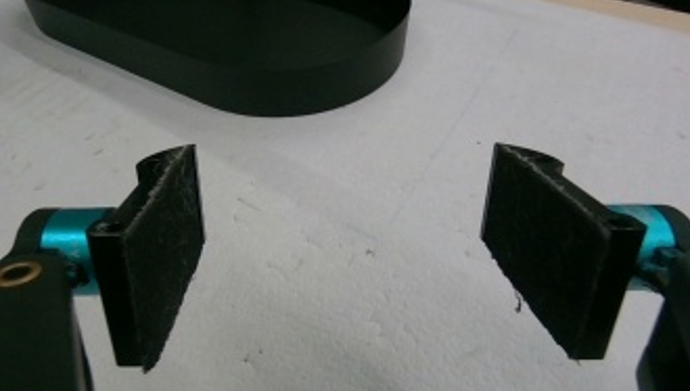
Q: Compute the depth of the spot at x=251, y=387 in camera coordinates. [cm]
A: 14.6 centimeters
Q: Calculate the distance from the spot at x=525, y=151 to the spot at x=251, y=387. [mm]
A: 109 millimeters
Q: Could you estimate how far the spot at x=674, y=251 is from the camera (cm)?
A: 8.1 centimeters
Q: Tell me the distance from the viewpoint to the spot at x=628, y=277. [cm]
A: 7.9 centimeters
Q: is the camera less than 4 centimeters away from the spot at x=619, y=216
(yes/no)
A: no
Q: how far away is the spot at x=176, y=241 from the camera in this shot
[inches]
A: 3.7 inches
